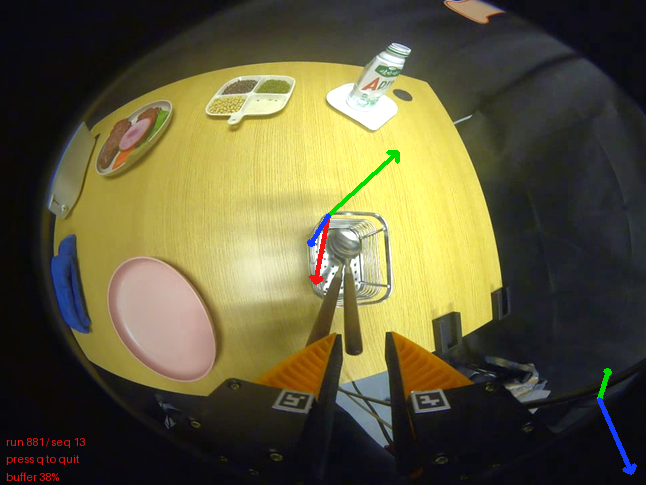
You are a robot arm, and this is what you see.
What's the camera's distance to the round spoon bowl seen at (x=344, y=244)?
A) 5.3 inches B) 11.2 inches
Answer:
B
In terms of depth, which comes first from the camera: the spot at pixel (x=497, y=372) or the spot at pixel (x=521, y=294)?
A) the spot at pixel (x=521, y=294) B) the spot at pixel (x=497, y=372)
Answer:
A
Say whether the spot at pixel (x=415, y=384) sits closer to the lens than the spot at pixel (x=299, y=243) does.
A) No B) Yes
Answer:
B
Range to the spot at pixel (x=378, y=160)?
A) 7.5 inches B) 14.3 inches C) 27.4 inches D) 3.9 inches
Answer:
B
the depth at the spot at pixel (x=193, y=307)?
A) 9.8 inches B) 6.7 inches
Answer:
A
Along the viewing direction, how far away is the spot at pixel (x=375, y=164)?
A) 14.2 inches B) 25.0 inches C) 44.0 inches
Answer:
A
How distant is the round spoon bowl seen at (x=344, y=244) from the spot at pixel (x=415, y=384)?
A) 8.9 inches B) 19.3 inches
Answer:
A
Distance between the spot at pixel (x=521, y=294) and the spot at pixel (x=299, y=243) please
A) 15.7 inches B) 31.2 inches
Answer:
B
